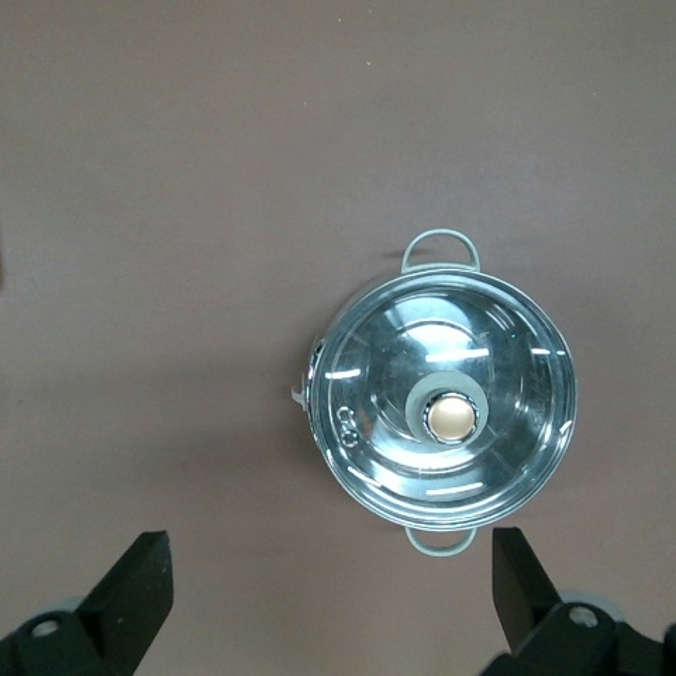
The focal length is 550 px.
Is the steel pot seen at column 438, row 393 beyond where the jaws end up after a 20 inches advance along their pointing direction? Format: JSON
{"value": false}
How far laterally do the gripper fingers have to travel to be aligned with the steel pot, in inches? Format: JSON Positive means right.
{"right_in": 2.8}
